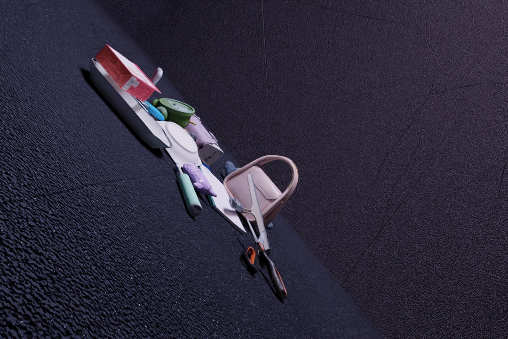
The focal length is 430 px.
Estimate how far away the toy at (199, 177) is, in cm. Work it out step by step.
Opposite edges: (186, 163), (209, 195)
True size across the line of sight ~ 9.5 cm
Size in the image = sqrt((209 - 186)**2 + (195 - 163)**2) = 39 px
Depth = focal length * true size / size in the image = 430 * 9.5 / 39 = 104.7 cm
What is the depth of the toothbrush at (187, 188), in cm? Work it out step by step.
Opposite edges: (177, 164), (197, 215)
True size across the line of sight ~ 11.6 cm
Size in the image = sqrt((197 - 177)**2 + (215 - 164)**2) = 55 px
Depth = focal length * true size / size in the image = 430 * 11.6 / 55 = 90.7 cm
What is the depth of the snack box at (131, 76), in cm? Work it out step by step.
Opposite edges: (101, 49), (149, 97)
True size across the line of sight ~ 15.8 cm
Size in the image = sqrt((149 - 101)**2 + (97 - 49)**2) = 68 px
Depth = focal length * true size / size in the image = 430 * 15.8 / 68 = 99.9 cm
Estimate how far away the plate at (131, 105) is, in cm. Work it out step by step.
Opposite edges: (89, 65), (169, 147)
True size across the line of sight ~ 26.2 cm
Size in the image = sqrt((169 - 89)**2 + (147 - 65)**2) = 115 px
Depth = focal length * true size / size in the image = 430 * 26.2 / 115 = 98.0 cm
